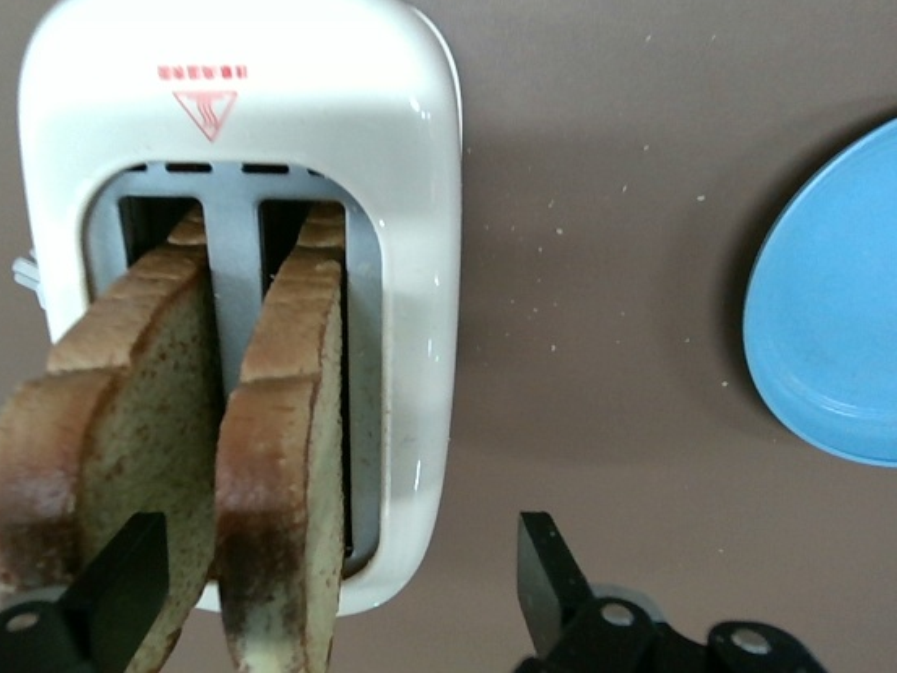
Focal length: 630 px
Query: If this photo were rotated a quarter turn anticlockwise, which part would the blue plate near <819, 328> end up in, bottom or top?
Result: top
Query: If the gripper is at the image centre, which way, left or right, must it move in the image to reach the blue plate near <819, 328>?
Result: right
